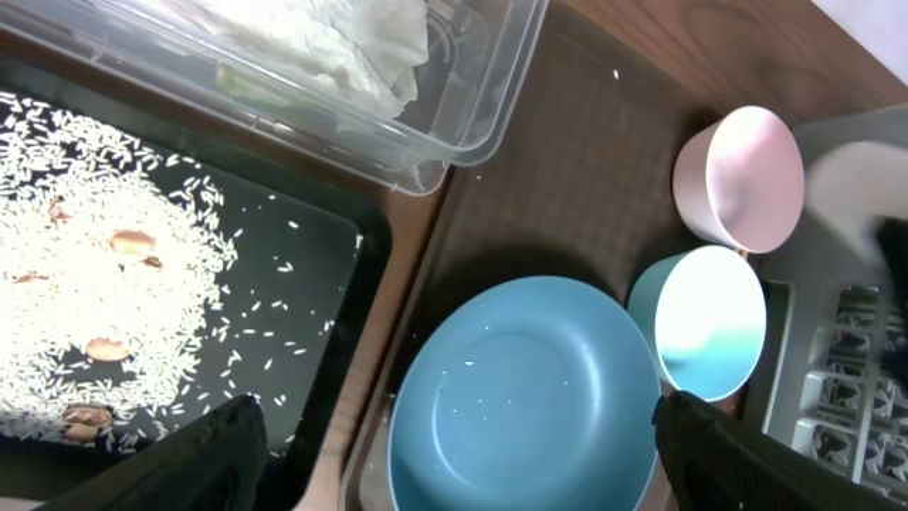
Question: gripper-frame offset to the blue dish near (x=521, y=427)?
a. 4.7 cm right; 18.7 cm down; 17.6 cm forward b. 4.7 cm right; 18.7 cm up; 17.6 cm forward c. 4.7 cm left; 18.7 cm down; 17.6 cm forward d. 4.7 cm left; 18.7 cm up; 17.6 cm forward
Answer: a. 4.7 cm right; 18.7 cm down; 17.6 cm forward

Question: sideways move needed to align with the light-blue bowl near (x=695, y=304)?
a. 20.4 cm right b. 20.4 cm left
Answer: a. 20.4 cm right

Question: Approach-axis distance from fingertips to the light-blue bowl near (x=695, y=304), please.
a. 14.9 cm b. 26.5 cm c. 47.3 cm
Answer: b. 26.5 cm

